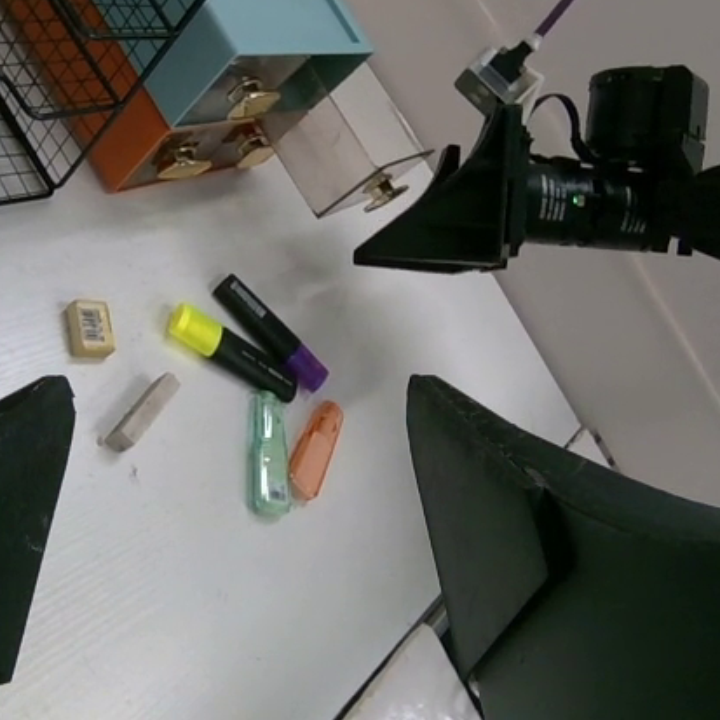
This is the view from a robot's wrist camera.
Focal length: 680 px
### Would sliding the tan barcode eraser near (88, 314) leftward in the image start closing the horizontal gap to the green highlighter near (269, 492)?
No.

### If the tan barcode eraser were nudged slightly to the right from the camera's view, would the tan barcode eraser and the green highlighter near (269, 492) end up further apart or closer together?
Closer together.

